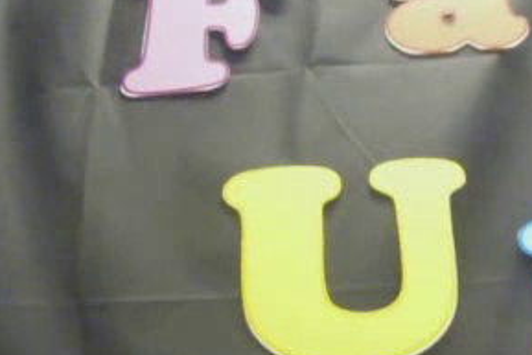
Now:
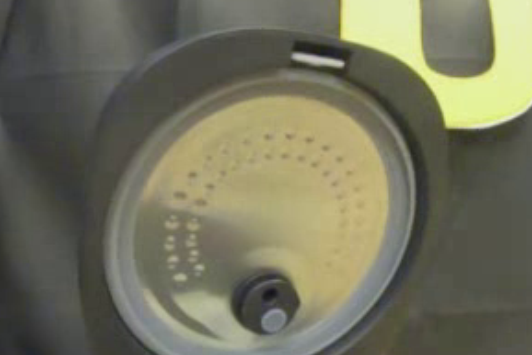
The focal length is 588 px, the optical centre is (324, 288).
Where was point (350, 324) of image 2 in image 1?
out of view
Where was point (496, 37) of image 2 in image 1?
[403, 260]
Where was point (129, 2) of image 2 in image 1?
[36, 223]
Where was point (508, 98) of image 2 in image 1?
[417, 331]
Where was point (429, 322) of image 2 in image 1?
out of view
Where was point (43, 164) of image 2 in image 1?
out of view
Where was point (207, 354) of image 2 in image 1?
out of view
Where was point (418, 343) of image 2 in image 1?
out of view
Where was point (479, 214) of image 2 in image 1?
out of view
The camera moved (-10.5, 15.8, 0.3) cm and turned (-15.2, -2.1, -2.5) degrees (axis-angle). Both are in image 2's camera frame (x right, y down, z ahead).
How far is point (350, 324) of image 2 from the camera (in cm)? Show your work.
In image 1: out of view, so can't triangulate
Depth ~ 44.7 cm
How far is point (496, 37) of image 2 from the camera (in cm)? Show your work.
In image 1: (403, 260)
Lens distortion: too large to triangulate
Depth ~ 77.9 cm
